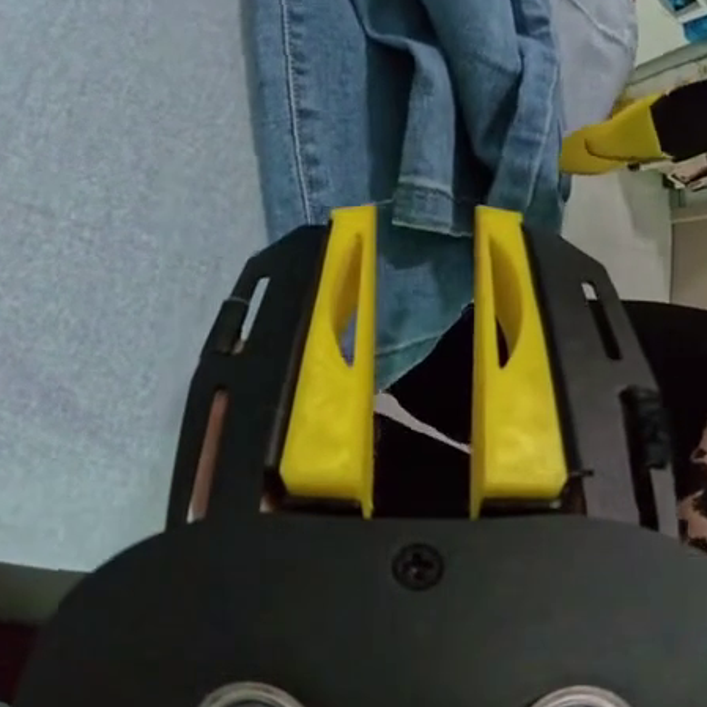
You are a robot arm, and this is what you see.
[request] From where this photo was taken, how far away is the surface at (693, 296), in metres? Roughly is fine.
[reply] 1.55 m
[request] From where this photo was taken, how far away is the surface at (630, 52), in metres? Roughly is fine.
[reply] 0.26 m
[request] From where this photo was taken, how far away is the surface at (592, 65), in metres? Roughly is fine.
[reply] 0.24 m
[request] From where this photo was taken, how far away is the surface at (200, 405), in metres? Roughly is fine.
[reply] 0.08 m
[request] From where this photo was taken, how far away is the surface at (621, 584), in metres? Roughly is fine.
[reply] 0.05 m
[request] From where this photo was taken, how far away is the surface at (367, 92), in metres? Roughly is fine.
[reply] 0.18 m
